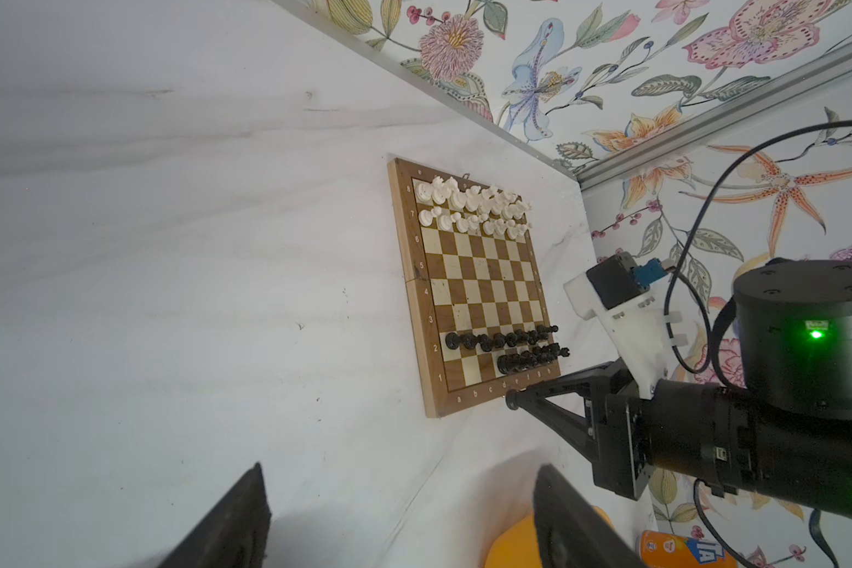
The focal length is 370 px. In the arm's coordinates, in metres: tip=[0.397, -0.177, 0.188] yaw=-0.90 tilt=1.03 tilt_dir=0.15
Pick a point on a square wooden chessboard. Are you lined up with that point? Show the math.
Square wooden chessboard: pixel (471, 276)
Going straight down, the gripper lands at: (206, 459)
Error right in the image ≈ 0.238 m
Error up in the image ≈ 0.165 m
Image right, in the arm's axes = (cos(yaw), sin(yaw)) = (cos(-0.90), sin(-0.90)) = (0.622, -0.783)
Image up, in the arm's axes = (-sin(yaw), cos(yaw)) = (0.783, 0.622)
Move = error right · image right + error up · image up = 0.238 · (0.622, -0.783) + 0.165 · (0.783, 0.622) = (0.277, -0.084) m
Target = tip + move = (0.397, -0.177) + (0.277, -0.084) = (0.674, -0.261) m
Length of the move = √(0.277² + (-0.084)²) = 0.289 m
Lined up (within 0.02 m)? 0.289 ≥ 0.02, so no
